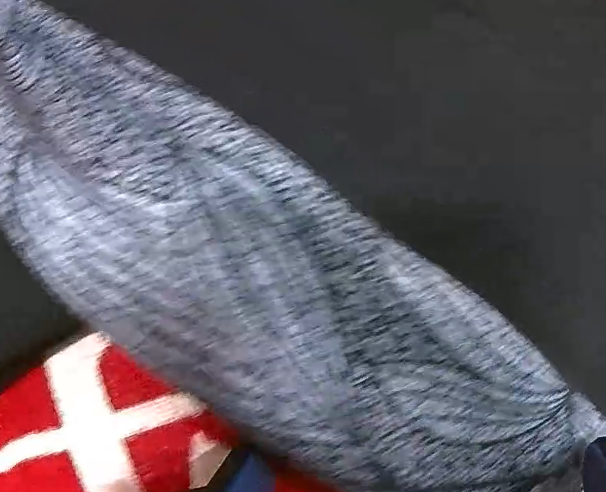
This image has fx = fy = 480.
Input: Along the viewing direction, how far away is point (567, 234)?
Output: 0.126 meters.
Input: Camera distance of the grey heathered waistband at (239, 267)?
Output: 0.111 meters.
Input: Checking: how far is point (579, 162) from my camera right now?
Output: 0.131 meters.
